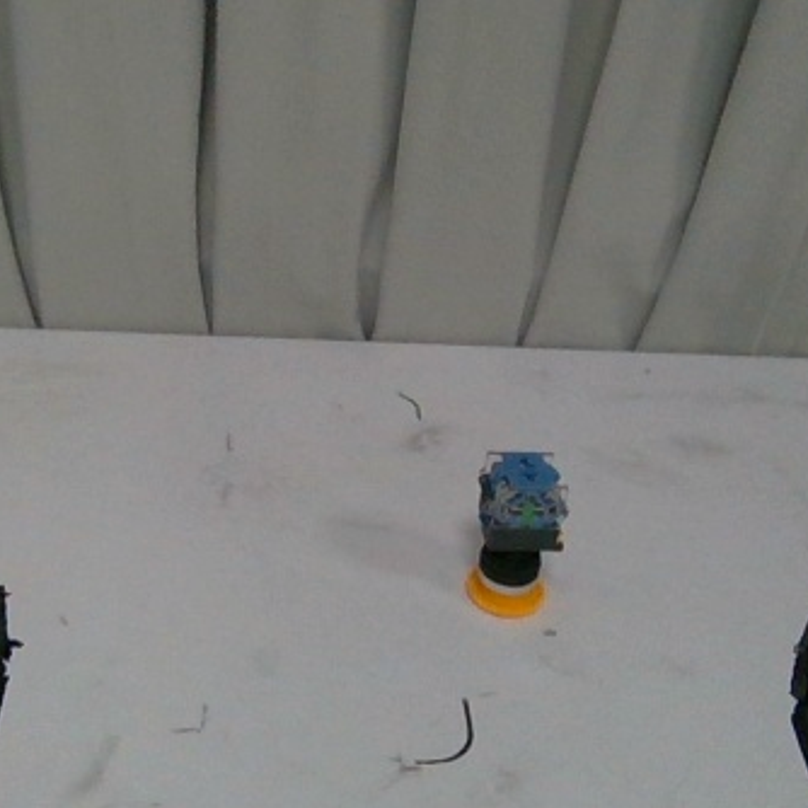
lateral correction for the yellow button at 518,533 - Right 4 inches
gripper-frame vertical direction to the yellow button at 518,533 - Down
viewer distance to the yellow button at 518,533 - 17 inches
